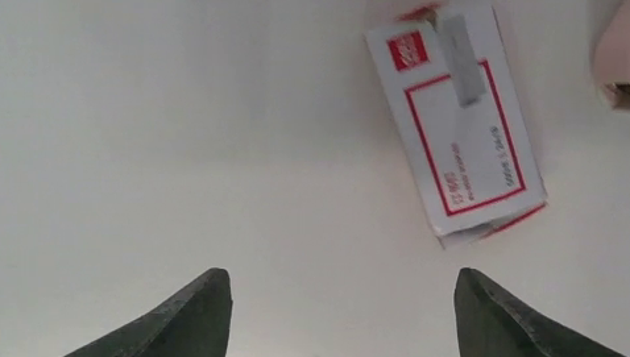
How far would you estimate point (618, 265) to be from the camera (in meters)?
0.200

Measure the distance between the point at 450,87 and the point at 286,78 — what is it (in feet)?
0.168

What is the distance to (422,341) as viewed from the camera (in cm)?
20.1

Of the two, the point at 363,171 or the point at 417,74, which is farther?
the point at 363,171

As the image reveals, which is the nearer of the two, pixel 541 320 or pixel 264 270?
pixel 541 320

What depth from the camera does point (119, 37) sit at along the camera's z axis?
0.178 meters

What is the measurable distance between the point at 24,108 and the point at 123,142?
3.1 centimetres

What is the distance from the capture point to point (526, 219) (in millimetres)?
195

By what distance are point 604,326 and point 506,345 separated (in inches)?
5.22

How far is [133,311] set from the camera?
0.194 m

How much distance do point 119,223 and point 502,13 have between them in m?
0.142

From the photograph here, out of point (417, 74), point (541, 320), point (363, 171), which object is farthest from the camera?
point (363, 171)

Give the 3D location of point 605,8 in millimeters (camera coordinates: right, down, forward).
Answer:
(95, -56, 183)

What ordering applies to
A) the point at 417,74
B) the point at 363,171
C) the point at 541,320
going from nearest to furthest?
the point at 541,320, the point at 417,74, the point at 363,171

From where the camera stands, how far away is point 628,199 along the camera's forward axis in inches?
7.68

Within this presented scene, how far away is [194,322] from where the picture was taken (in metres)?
0.111

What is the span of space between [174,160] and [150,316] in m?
0.085

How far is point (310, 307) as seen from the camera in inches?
7.76

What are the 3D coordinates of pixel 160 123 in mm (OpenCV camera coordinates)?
(-49, -17, 184)

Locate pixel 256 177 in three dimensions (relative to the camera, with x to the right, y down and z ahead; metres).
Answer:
(-0.019, 0.000, 0.188)

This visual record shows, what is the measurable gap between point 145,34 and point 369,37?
68 millimetres

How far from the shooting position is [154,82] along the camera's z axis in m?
0.181

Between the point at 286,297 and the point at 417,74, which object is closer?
the point at 417,74
